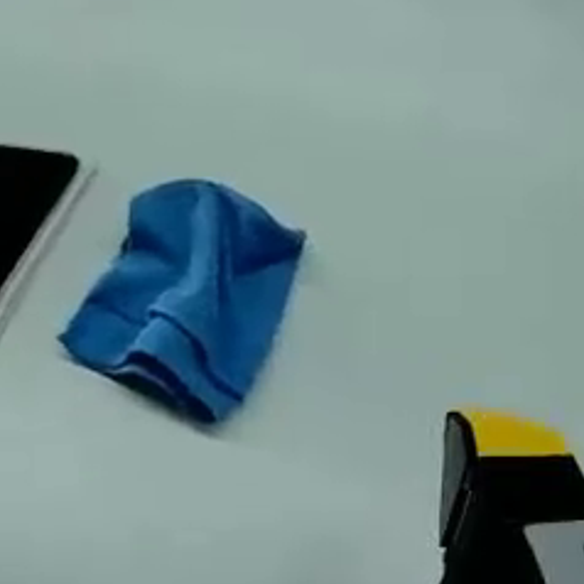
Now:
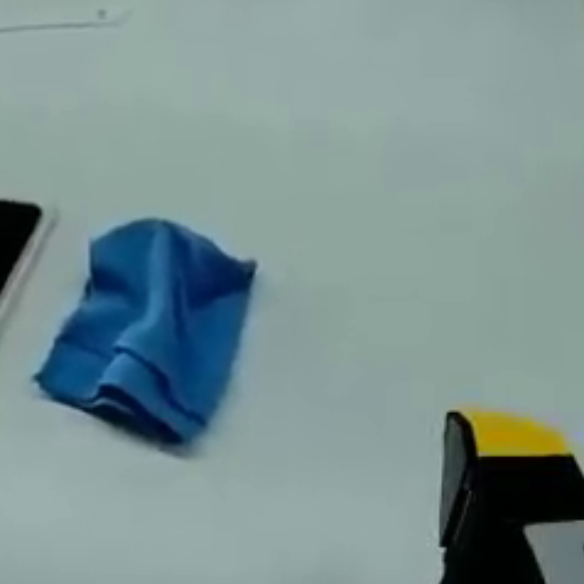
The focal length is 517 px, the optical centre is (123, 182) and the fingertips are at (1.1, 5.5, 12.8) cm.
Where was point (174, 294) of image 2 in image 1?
[218, 260]
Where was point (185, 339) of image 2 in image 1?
[227, 309]
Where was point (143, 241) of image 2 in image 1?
[187, 203]
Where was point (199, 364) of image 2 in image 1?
[240, 336]
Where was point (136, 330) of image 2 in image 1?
[174, 295]
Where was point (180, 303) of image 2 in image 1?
[224, 270]
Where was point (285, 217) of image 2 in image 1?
[336, 189]
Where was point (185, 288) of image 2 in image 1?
[231, 254]
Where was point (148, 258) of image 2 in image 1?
[192, 221]
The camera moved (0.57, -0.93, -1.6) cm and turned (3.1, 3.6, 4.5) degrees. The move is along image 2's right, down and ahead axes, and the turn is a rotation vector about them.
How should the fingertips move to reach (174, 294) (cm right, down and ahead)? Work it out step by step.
Match in image 1: (218, 260)
Lens distortion: too large to triangulate
Depth ≈ 22.7 cm
Right of the camera = (x - centre x) · depth / focal length = (174 - 123) · 22.7 / 517 = 2.2 cm
Down from the camera = (y - centre y) · depth / focal length = (294 - 182) · 22.7 / 517 = 4.9 cm
Offset = (right, down, depth) - fingertips = (2.2, 4.9, 22.7) - (1.1, 5.5, 12.8) = (1.1, -0.6, 9.9) cm
Between the fingers? no
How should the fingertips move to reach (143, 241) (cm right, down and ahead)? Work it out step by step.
Match in image 1: (187, 203)
Lens distortion: small
Corrected for the turn = (187, 203) rotated by (-3.1, -3.6, -4.5) degrees = (157, 227)
Shift in x = 157 - 143 = 14 px
Pixels from centre = 157 - 123 = 34 px
Depth = (focal length · move right - pixels from centre · move ahead) / shift = (517 · 0.57 - 34 · (-1.6)) / 14 = (294.69 - (-54.4)) / 14 = 349.09 / 14 = 24.9 cm
Right of the camera = (x - centre x) · depth / focal length = (143 - 123) · 24.9 / 517 = 1.0 cm
Down from the camera = (y - centre y) · depth / focal length = (241 - 182) · 24.9 / 517 = 2.8 cm
Offset = (right, down, depth) - fingertips = (1.0, 2.8, 24.9) - (1.1, 5.5, 12.8) = (-0.1, -2.7, 12.1) cm
Between the fingers? no
